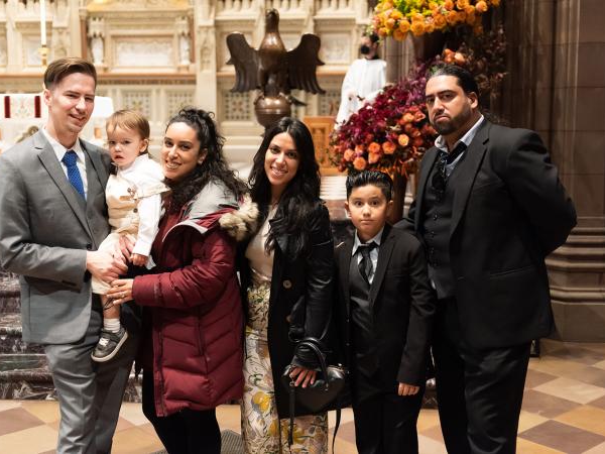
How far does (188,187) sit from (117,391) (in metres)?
0.87

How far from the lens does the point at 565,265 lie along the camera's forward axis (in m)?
5.37

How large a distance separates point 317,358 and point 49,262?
962mm

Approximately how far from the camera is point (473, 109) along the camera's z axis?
2584 mm

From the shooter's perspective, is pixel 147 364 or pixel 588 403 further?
pixel 588 403

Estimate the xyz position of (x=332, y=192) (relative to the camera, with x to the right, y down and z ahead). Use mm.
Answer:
(304, -356, 7678)

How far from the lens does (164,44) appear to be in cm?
1102

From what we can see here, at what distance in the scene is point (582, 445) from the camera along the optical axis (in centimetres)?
371

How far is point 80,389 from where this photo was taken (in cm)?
257

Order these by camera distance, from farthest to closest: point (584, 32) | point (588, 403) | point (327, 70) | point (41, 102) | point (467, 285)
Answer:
point (327, 70)
point (41, 102)
point (584, 32)
point (588, 403)
point (467, 285)

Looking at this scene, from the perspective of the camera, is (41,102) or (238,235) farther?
(41,102)

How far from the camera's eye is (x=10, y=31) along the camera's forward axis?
432 inches

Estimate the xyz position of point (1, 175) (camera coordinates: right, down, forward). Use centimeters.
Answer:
(-100, -17, 248)

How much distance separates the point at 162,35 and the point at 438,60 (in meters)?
6.90

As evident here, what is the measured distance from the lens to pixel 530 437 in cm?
380

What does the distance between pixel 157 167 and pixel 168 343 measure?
67 cm

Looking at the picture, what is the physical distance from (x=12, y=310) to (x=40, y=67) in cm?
709

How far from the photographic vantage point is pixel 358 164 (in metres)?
4.59

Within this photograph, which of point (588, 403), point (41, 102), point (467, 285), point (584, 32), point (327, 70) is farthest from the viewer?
point (327, 70)

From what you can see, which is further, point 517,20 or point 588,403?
point 517,20

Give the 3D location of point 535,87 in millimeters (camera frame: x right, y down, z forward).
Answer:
(1676, -1003, 5394)

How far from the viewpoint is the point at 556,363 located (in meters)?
4.97

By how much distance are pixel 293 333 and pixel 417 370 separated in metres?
0.46
